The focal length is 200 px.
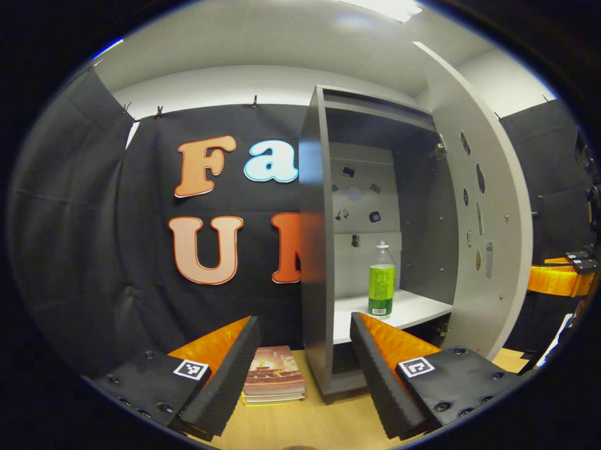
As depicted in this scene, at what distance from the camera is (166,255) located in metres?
0.687

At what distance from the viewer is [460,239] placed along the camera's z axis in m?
0.385

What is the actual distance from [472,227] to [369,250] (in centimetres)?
34.6

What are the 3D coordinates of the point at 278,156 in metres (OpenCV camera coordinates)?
(-0.094, -0.338, 0.821)

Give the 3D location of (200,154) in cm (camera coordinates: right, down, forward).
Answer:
(-44.9, -35.7, 76.3)

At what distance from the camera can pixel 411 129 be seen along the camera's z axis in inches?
19.01

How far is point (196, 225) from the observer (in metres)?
0.702

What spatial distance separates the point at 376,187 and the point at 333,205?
0.614 ft

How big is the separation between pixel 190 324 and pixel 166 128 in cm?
110.0

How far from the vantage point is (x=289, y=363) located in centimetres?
48.4

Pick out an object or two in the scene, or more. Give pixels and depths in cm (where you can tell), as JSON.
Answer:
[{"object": "grey cabinet", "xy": [317, 250]}, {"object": "wooden table", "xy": [317, 425]}, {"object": "bottle", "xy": [382, 281], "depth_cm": 40.6}, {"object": "white shelf", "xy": [423, 309], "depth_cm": 41.2}]

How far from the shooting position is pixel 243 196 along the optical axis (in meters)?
0.748

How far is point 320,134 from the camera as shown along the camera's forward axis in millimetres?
348

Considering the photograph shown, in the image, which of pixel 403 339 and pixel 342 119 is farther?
pixel 342 119

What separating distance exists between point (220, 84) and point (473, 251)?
2006 millimetres

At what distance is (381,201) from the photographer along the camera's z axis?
669 millimetres

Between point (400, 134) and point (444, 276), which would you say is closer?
point (444, 276)

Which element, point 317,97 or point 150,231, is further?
point 150,231
